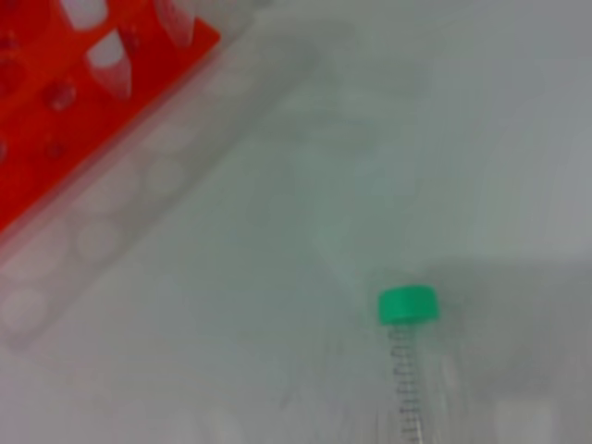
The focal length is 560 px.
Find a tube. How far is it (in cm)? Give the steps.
Pixel: (409, 306)
Edges: (393, 371), (454, 360)
Apparent size = √((454 − 393)² + (371 − 360)²) = 62 px
True size ≈ 2.6 cm
Depth = focal length × true size / apparent size = 560 × 2.6 / 62 = 23.5 cm
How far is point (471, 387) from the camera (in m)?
0.228
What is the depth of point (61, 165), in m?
0.254
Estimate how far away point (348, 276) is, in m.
0.246
